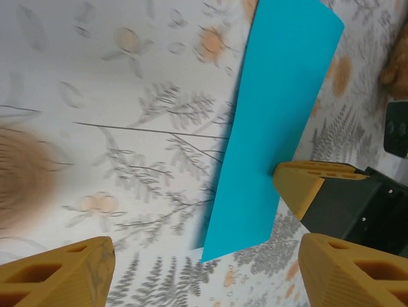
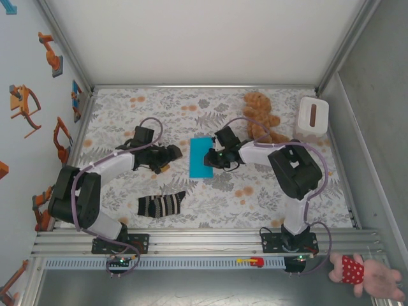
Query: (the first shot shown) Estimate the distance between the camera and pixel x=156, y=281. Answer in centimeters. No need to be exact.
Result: 16cm.
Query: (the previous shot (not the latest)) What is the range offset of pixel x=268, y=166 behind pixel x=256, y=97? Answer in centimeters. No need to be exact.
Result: 3cm.
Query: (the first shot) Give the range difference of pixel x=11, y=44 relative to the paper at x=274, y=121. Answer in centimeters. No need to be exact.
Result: -11cm.
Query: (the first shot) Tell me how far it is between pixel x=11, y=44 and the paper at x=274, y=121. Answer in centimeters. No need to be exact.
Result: 16cm.
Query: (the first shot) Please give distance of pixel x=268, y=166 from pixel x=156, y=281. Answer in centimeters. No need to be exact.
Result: 12cm.
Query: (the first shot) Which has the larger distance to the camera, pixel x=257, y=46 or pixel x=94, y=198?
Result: Pixel x=257, y=46.
